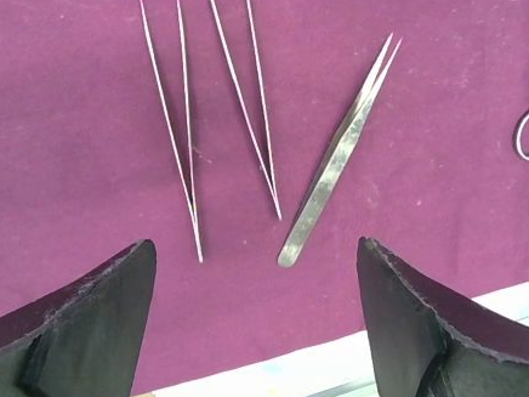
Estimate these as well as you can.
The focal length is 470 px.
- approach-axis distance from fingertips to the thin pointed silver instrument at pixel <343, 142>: 0.084 meters.
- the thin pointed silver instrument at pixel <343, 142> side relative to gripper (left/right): Right.
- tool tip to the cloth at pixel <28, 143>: 0.134 meters.
